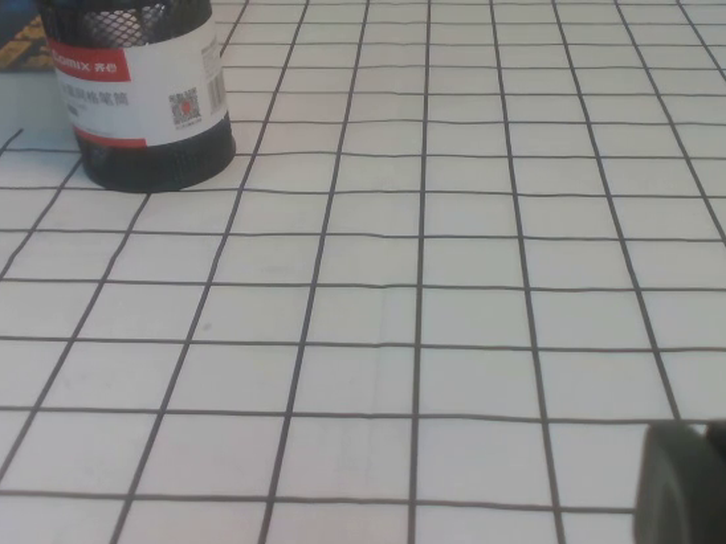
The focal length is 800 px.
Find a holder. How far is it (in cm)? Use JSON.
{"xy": [143, 93], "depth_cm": 38.4}
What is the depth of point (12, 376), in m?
0.32
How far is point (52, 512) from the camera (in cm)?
26.8
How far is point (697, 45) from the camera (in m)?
0.54
